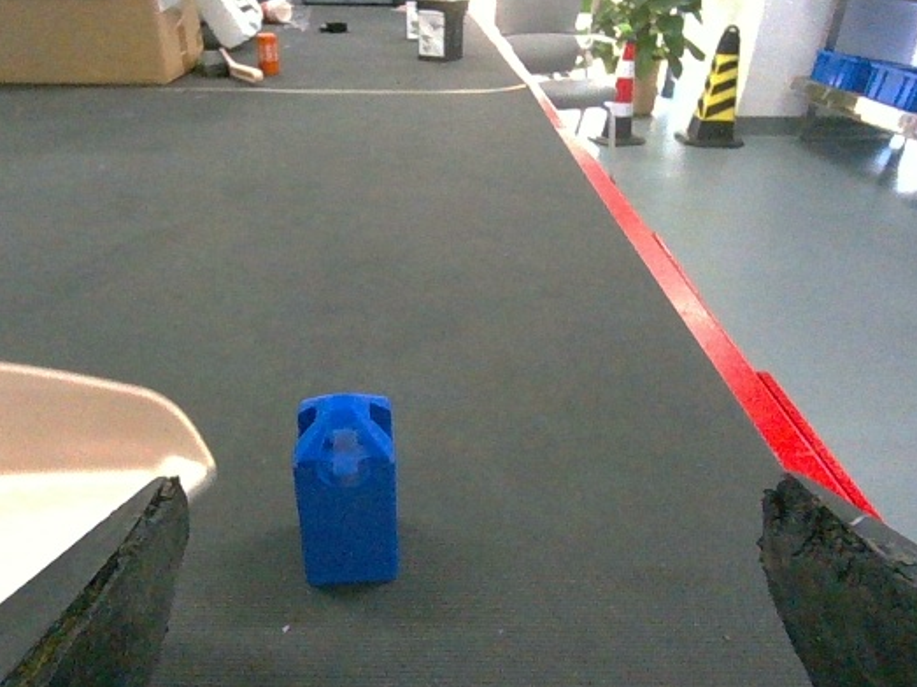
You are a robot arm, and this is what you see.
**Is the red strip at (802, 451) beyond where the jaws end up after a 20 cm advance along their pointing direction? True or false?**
True.

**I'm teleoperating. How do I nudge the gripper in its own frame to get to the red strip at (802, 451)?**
Right 23.4 cm / down 20.7 cm / forward 26.8 cm.

